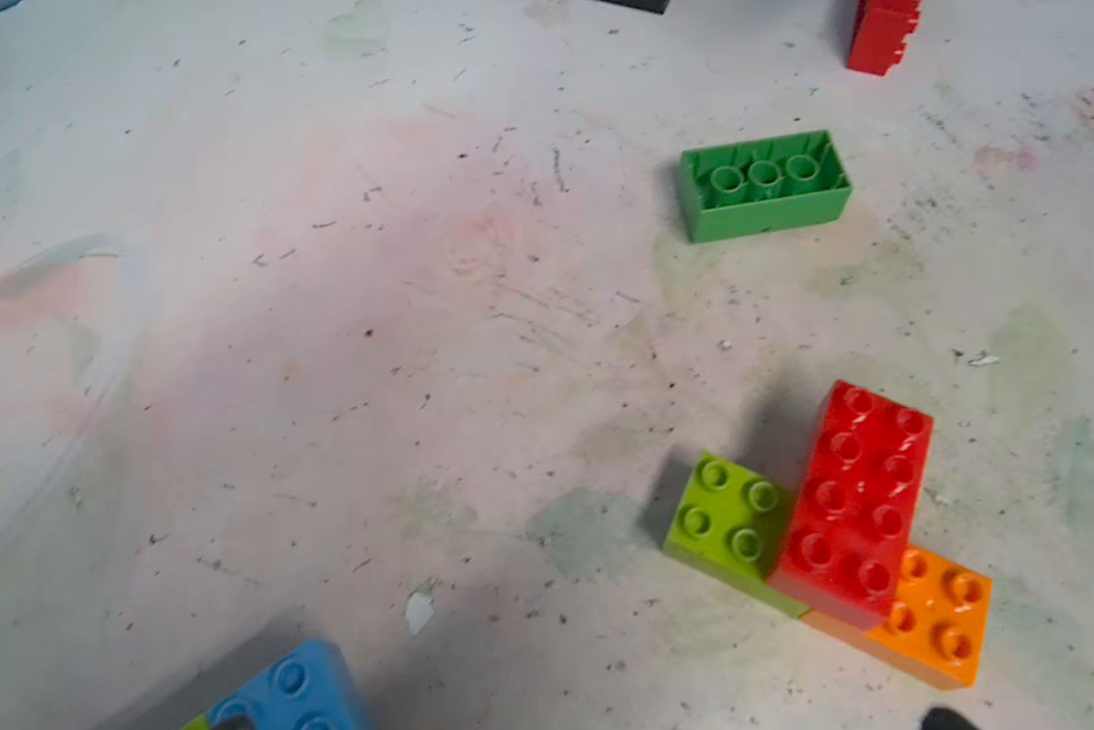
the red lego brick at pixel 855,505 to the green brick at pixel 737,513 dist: 3.6 centimeters
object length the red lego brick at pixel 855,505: 6.4 centimeters
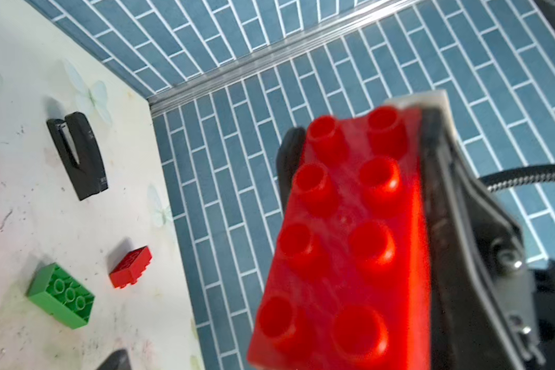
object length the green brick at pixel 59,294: 6.9 centimeters
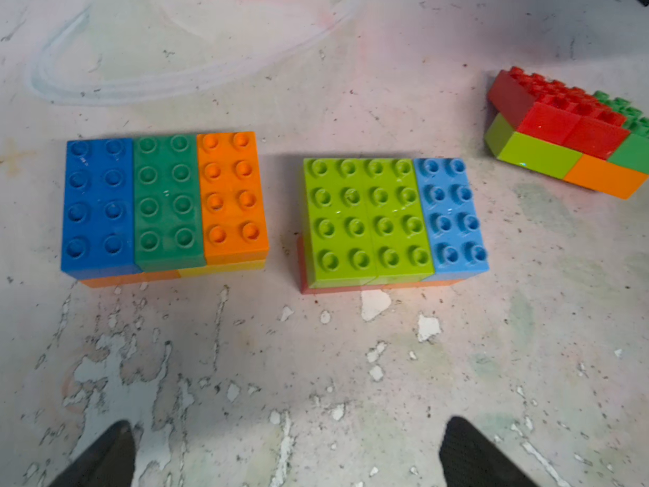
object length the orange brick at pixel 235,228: 6.5 centimeters
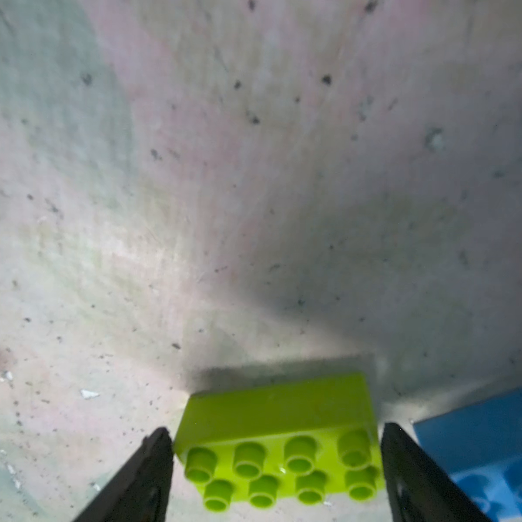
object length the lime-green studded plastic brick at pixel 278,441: 6.3 centimeters
